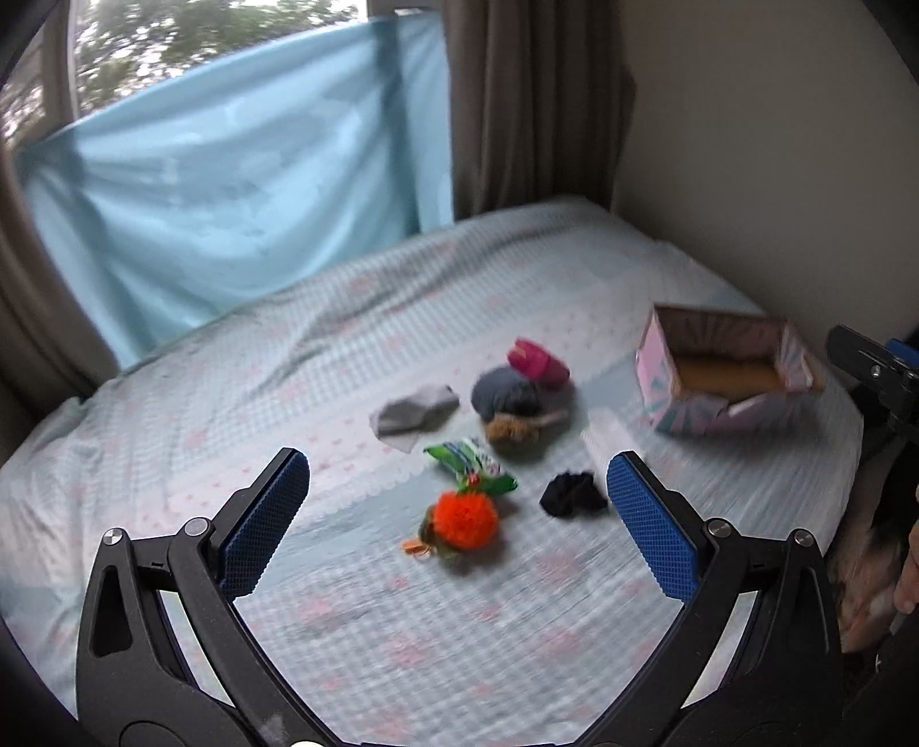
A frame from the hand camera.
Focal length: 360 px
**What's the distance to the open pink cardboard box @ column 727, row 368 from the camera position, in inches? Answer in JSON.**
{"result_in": 20.2}

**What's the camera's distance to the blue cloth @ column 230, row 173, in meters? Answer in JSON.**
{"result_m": 0.691}

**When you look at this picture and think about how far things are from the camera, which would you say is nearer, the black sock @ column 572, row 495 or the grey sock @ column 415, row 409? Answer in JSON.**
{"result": "black sock"}

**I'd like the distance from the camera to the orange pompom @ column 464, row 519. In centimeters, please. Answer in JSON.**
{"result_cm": 34.9}

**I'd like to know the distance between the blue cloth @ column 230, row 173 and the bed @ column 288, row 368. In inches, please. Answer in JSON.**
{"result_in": 22.9}

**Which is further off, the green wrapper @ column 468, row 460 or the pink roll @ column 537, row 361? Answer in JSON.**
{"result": "pink roll"}

